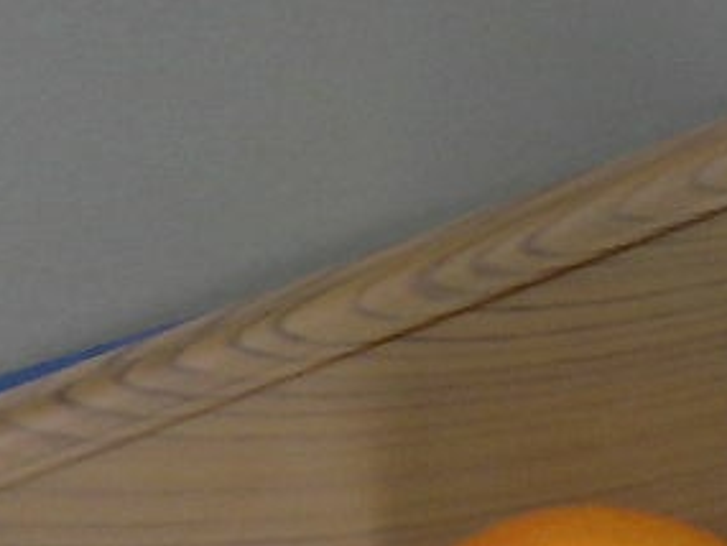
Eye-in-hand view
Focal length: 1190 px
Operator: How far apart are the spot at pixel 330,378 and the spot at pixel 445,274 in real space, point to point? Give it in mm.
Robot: Roughly 24 mm.
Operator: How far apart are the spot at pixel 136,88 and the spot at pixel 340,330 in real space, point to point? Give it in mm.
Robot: Roughly 58 mm.
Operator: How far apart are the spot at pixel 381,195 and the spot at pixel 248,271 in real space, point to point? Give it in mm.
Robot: Roughly 25 mm.
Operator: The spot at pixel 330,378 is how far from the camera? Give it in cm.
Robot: Roughly 18.7 cm.
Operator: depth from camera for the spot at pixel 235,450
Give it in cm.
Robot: Roughly 18.8 cm.
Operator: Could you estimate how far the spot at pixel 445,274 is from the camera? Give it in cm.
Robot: Roughly 18.5 cm.
